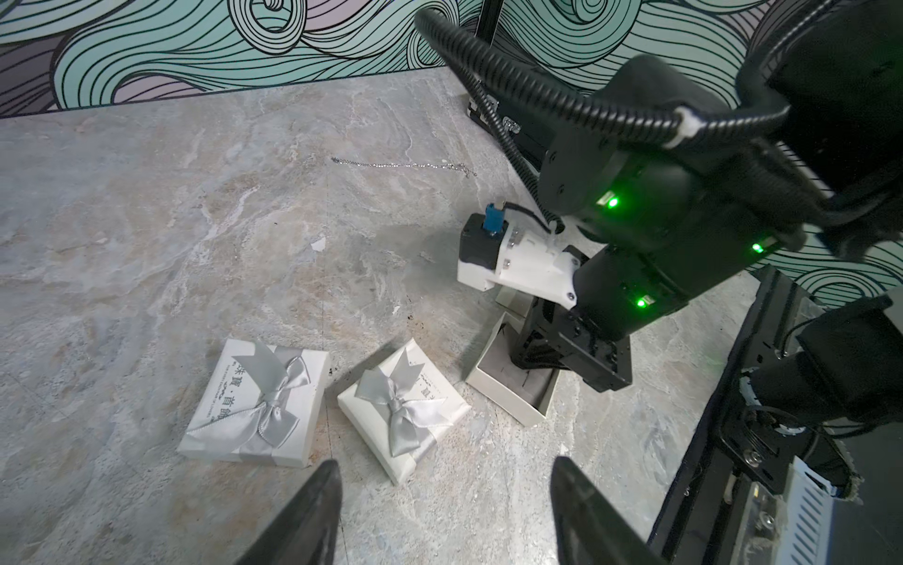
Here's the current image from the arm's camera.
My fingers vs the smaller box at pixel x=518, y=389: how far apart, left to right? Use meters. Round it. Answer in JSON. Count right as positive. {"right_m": 0.07}
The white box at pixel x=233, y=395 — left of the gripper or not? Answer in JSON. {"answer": true}
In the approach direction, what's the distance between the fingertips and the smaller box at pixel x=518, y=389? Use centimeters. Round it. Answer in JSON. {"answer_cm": 15}
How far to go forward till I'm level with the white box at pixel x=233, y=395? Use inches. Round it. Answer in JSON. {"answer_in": 4}
